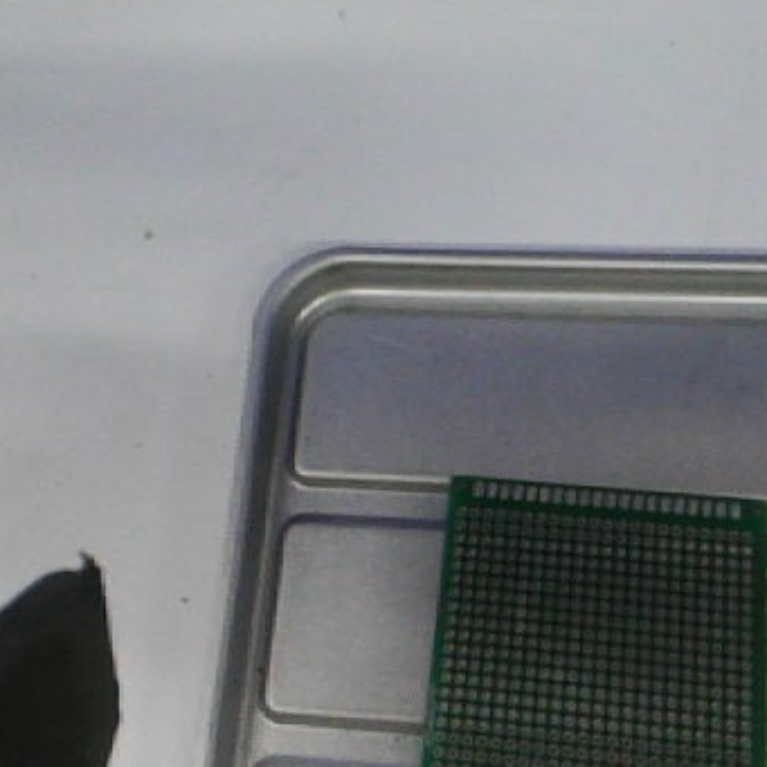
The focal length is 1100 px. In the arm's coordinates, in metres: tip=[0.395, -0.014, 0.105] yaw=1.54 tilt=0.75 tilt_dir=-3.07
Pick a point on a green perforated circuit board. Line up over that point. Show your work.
Green perforated circuit board: pixel (594, 765)
Going straight down, the gripper lands at: (509, 705)
Error right in the picture ≈ 0.015 m
Error up in the picture ≈ -0.011 m
Picture right, in the arm's axes = (cos(yaw), sin(yaw)) = (cos(1.54), sin(1.54)) = (0.031, 1.000)
Picture up, in the arm's axes = (-sin(yaw), cos(yaw)) = (-1.000, 0.031)
Move = error right · picture right + error up · picture up = 0.015 · (0.031, 1.000) + (-0.011) · (-1.000, 0.031) = (0.011, 0.015) m
New position = tip + move = (0.395, -0.014) + (0.011, 0.015) = (0.406, 0.001) m
Length of the move = √(0.011² + 0.015²) = 0.019 m
Lined up before moving (within 0.02 m)? 0.019 < 0.02, so yes
